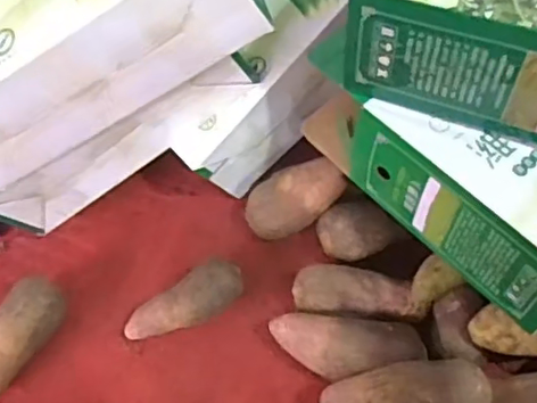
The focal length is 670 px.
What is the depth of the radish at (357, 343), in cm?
78.5
